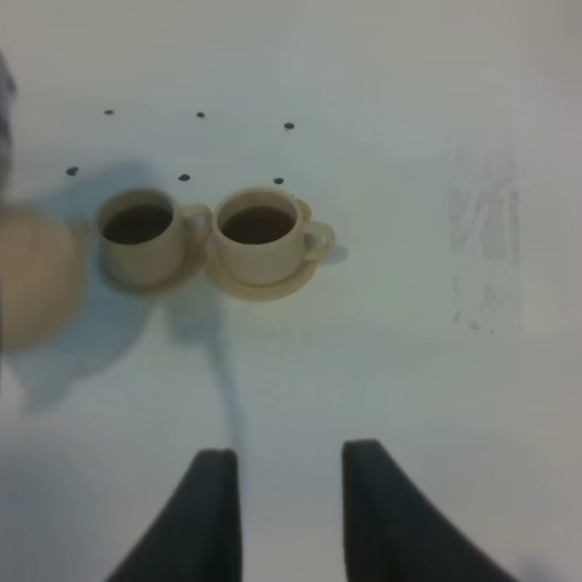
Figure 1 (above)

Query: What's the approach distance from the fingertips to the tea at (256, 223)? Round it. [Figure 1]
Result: 31 cm
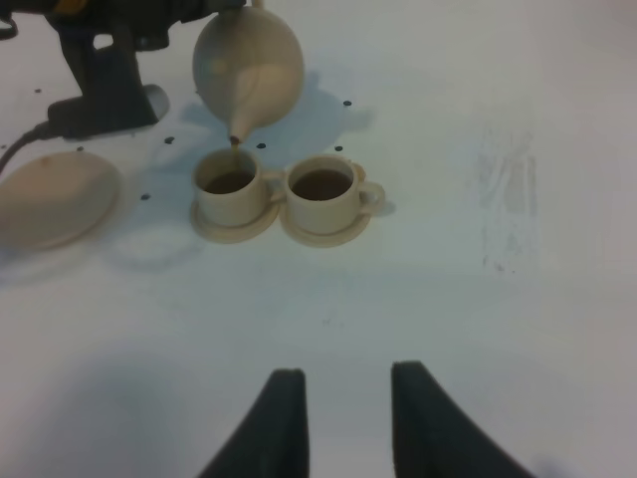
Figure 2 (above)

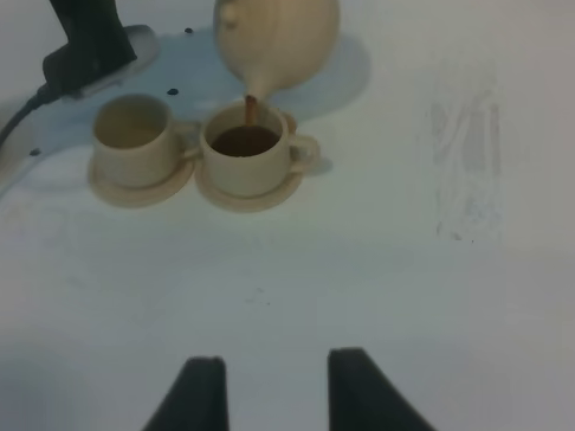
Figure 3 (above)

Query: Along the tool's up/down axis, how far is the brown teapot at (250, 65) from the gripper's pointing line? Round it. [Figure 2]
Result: 3 cm up
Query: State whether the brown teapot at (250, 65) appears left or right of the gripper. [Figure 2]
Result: left
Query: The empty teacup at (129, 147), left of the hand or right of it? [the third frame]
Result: left
